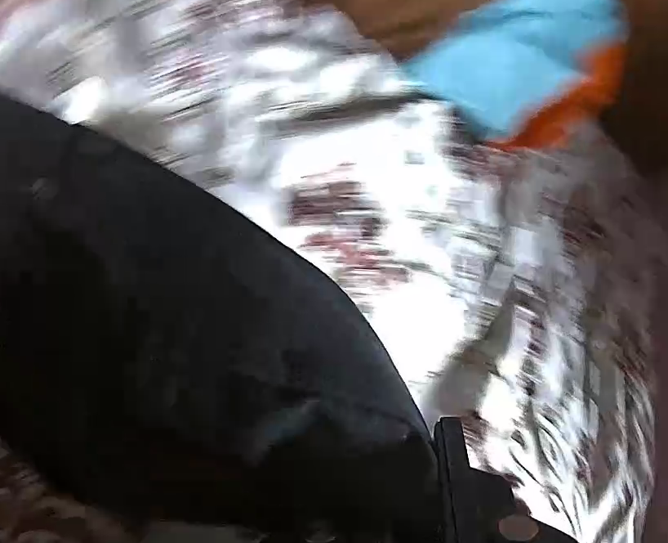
[request] Camera distance of the spot at pixel 607,43 in cm?
[reply] 59.5cm
[request] Which is the more distant of the spot at pixel 217,45 and the spot at pixel 643,76?
[reply] the spot at pixel 643,76
[request] How much farther into the scene does the spot at pixel 536,69 lie than the spot at pixel 380,131 in cm?
[reply] 10.1cm
[request] Tell me if the spot at pixel 282,135 is beyond 27cm from the camera.
[reply] yes
